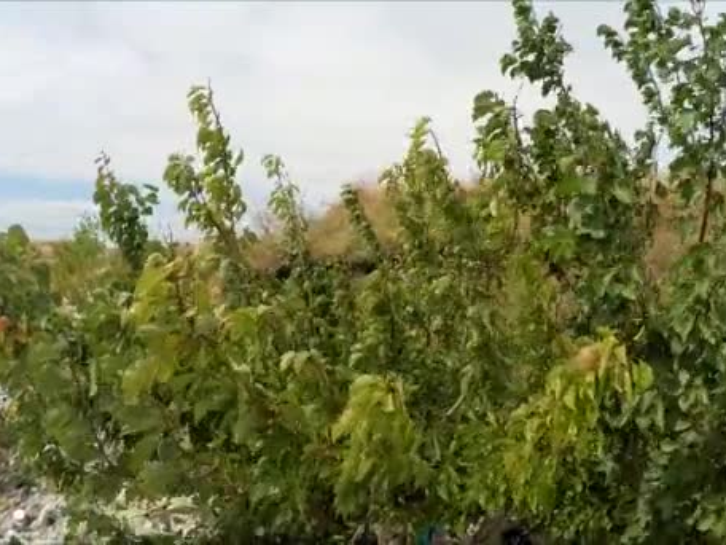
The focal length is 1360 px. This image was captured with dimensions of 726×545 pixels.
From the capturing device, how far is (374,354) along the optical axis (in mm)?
3903

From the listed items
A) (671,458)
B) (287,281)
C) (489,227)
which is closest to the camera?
(671,458)

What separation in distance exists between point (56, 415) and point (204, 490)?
1.48 ft

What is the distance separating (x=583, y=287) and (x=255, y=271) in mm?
1458

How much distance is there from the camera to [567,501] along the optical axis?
3.66 metres

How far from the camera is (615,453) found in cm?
349

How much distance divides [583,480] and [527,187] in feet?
2.65

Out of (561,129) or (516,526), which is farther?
(516,526)

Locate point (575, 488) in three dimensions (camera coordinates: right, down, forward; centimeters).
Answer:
(55, 56, 352)

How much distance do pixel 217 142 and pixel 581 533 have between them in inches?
64.1

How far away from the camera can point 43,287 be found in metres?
3.72

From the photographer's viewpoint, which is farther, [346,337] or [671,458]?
[346,337]

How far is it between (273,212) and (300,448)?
5.44ft

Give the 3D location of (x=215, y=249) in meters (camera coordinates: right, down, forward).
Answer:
(-0.45, -0.07, 4.19)

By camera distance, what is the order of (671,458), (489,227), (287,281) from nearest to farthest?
(671,458) < (489,227) < (287,281)

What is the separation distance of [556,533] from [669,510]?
0.51m

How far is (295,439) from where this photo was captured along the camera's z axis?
3.28 m

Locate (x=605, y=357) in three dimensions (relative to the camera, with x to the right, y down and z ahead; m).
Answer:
(0.47, 0.16, 2.63)

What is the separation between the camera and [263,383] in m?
3.40

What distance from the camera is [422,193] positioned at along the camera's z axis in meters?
4.11

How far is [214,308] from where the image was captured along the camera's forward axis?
302 centimetres

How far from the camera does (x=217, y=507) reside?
4024mm
